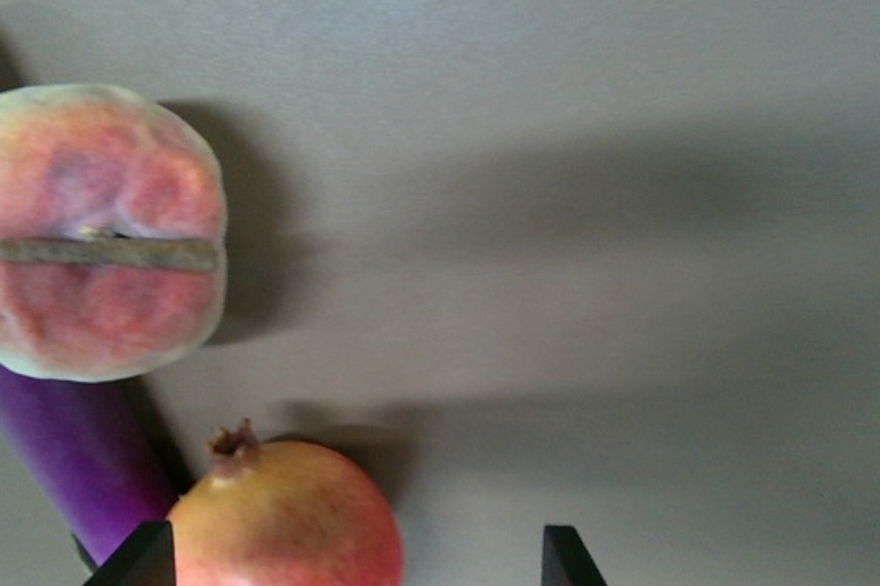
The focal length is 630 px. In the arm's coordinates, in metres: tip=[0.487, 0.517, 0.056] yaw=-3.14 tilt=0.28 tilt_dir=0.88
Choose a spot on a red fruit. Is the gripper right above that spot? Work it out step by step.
Red fruit: pixel (288, 543)
Where the gripper would land: (402, 430)
Error right in the image ≈ -0.022 m
Error up in the image ≈ -0.006 m
Image right, in the arm's axes = (cos(yaw), sin(yaw)) = (cos(-3.14), sin(-3.14)) = (-1.000, -0.002)
Image up, in the arm's axes = (-sin(yaw), cos(yaw)) = (0.002, -1.000)
Move = error right × image right + error up × image up = -0.022 × (-1.000, -0.002) + (-0.006) × (0.002, -1.000) = (0.022, 0.006) m
Target = tip + move = (0.487, 0.517) + (0.022, 0.006) = (0.509, 0.523) m
Length of the move = √(0.022² + 0.006²) = 0.023 m
Lined up (within 0.02 m)? 0.023 ≥ 0.02, so no
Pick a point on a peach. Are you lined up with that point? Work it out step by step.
Peach: pixel (75, 216)
Where the gripper would land: (402, 430)
Error right in the image ≈ -0.064 m
Error up in the image ≈ 0.085 m
Image right, in the arm's axes = (cos(yaw), sin(yaw)) = (cos(-3.14), sin(-3.14)) = (-1.000, -0.002)
Image up, in the arm's axes = (-sin(yaw), cos(yaw)) = (0.002, -1.000)
Move = error right × image right + error up × image up = -0.064 × (-1.000, -0.002) + 0.085 × (0.002, -1.000) = (0.064, -0.085) m
Target = tip + move = (0.487, 0.517) + (0.064, -0.085) = (0.551, 0.432) m
Length of the move = √(0.064² + (-0.085)²) = 0.106 m
Lined up (within 0.02 m)? 0.106 ≥ 0.02, so no
